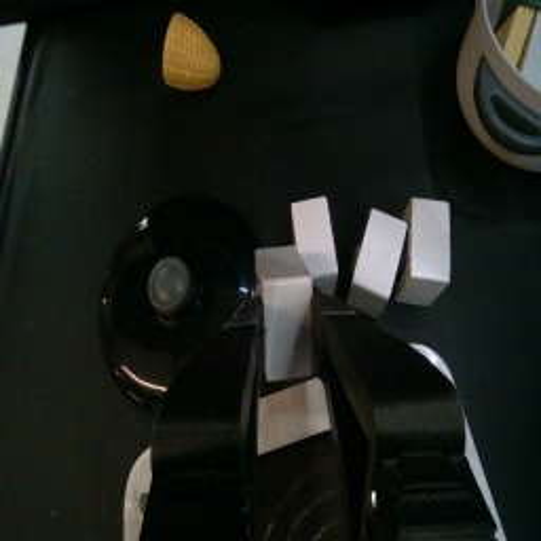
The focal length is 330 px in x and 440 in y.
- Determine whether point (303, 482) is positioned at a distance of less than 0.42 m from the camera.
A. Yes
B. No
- A.
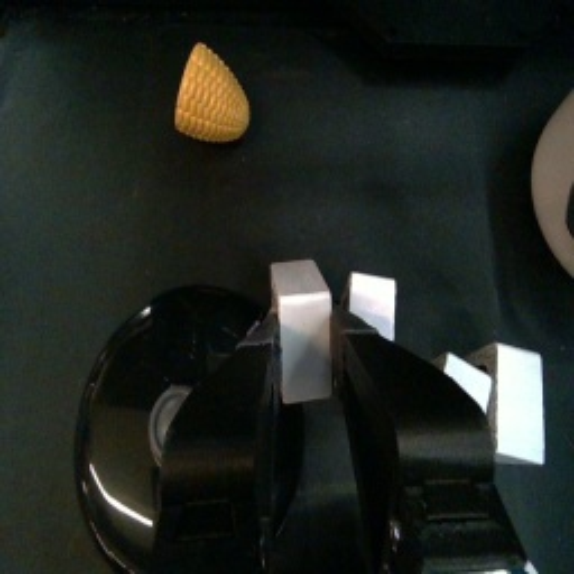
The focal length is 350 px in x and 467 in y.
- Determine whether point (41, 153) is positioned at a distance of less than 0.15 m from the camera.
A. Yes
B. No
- B.
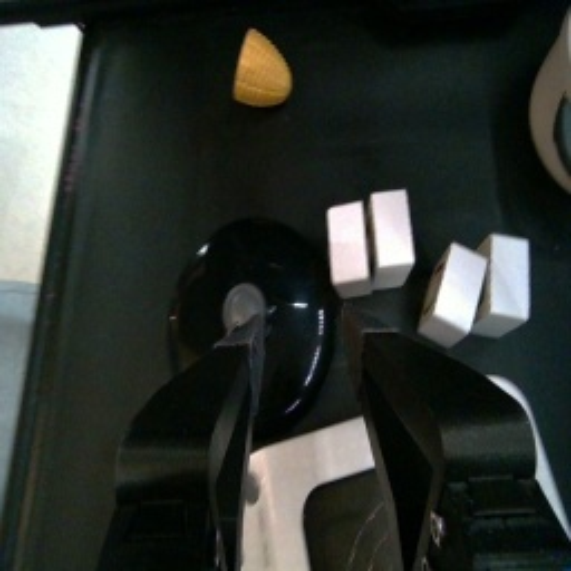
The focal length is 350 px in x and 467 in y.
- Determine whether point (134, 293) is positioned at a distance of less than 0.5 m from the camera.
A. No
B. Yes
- B.
